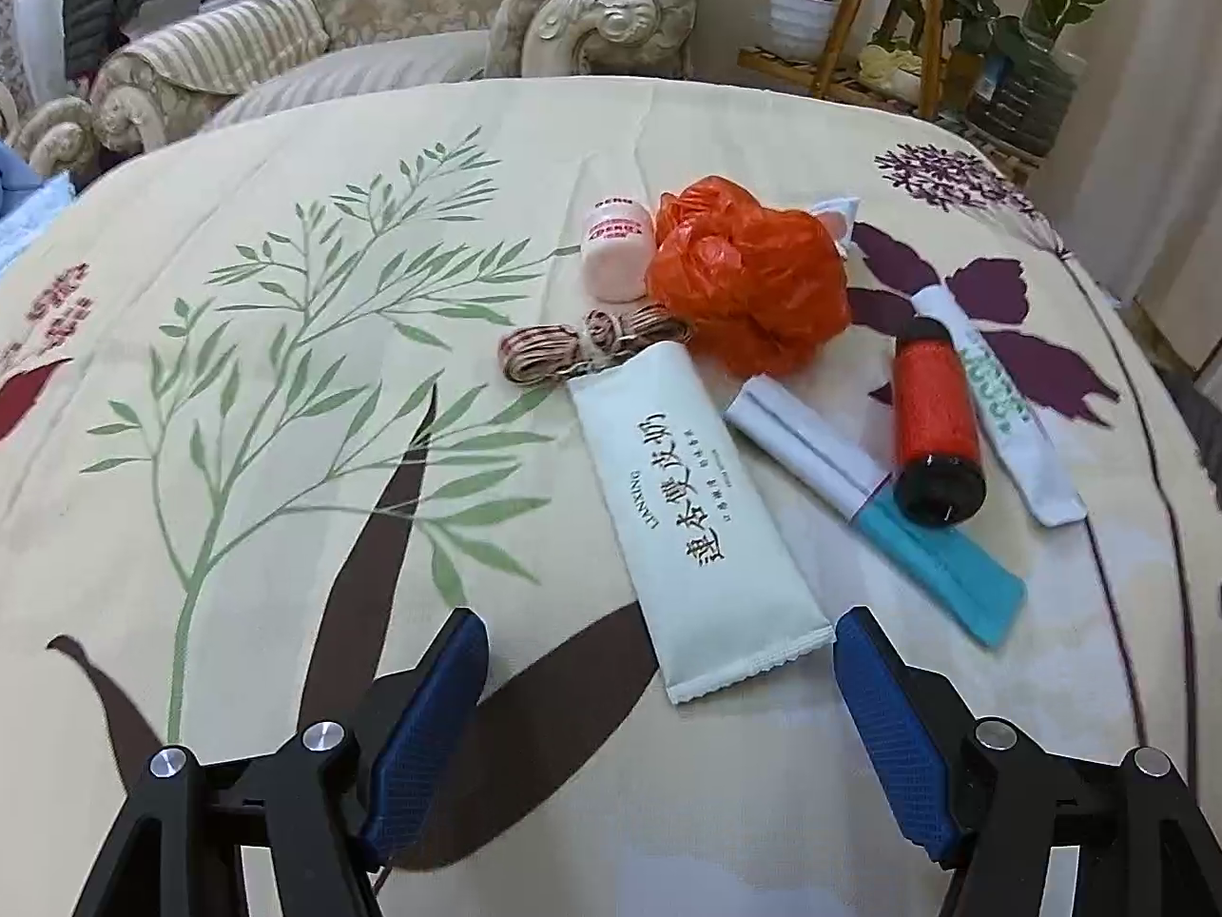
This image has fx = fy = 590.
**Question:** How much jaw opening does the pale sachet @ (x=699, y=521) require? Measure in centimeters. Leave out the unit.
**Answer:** 3.3

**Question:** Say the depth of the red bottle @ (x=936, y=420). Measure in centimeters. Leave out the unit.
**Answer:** 13.2

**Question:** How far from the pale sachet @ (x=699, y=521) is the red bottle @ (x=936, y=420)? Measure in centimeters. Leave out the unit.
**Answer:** 6.3

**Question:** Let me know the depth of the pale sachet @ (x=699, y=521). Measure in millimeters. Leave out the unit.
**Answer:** 130

